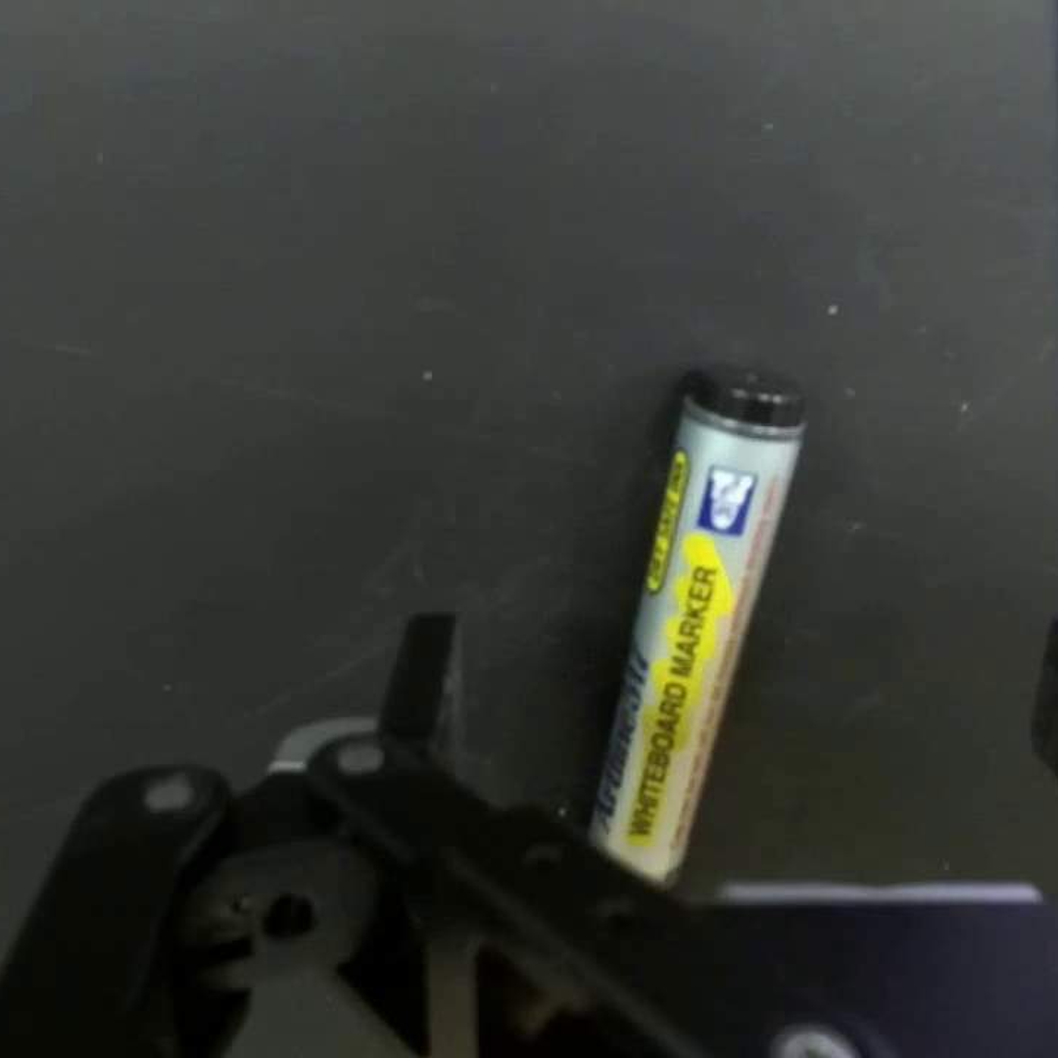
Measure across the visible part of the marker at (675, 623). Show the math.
Real size ≈ 1.7 cm
Edges: (637, 615), (742, 638)
Size in pixels = √((742 − 637)² + (638 − 615)²) = 107 px
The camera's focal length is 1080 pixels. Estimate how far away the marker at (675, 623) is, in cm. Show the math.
Distance from the camera = focal length × real size / size in pixels = 1080 × 1.7 / 107 = 17.2 cm
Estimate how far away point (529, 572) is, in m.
0.187
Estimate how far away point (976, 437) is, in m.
0.183
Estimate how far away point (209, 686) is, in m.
0.191
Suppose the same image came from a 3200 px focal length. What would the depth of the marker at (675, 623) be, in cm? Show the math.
Distance from the camera = focal length × real size / size in pixels = 3200 × 1.7 / 107 = 50.8 cm
